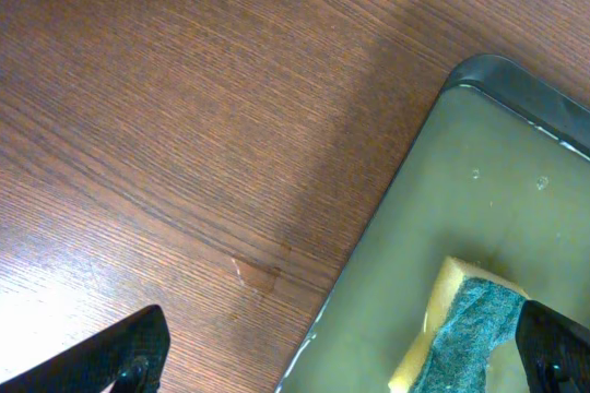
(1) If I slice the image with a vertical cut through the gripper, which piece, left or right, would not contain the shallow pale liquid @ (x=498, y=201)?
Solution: left
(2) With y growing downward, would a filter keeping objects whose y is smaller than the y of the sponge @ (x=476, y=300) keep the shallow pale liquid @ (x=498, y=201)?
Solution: yes
